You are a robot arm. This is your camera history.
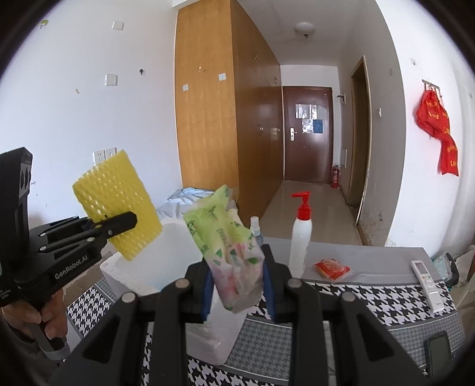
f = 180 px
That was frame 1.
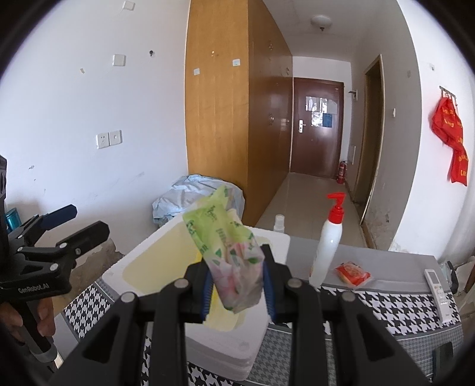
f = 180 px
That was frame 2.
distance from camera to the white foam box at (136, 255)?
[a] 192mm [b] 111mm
a
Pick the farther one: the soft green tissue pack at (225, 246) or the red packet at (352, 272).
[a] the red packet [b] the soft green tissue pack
a
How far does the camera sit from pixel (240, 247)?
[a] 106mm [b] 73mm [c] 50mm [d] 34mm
a
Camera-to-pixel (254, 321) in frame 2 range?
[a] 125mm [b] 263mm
a
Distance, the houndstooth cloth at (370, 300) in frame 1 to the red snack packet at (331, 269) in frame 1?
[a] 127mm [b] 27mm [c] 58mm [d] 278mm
a
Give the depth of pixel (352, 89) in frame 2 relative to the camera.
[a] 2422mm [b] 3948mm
a
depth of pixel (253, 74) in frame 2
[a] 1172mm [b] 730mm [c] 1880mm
a
